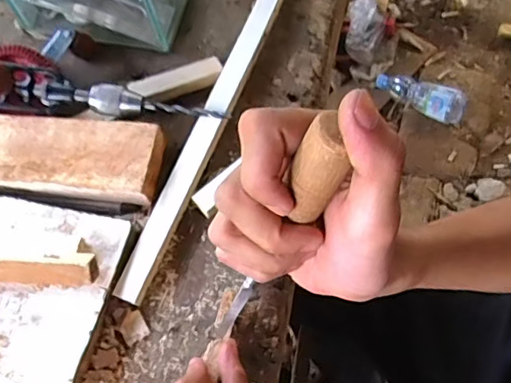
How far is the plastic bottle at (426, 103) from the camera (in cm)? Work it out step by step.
Edges: (374, 83), (465, 108)
Physical span ≈ 24.0 cm
Apparent span = √((465 - 374)² + (108 - 83)²) = 94 px
Focal length ≈ 530 px
Distance from the camera = focal length · physical span / apparent span = 530 · 24.0 / 94 = 135.3 cm
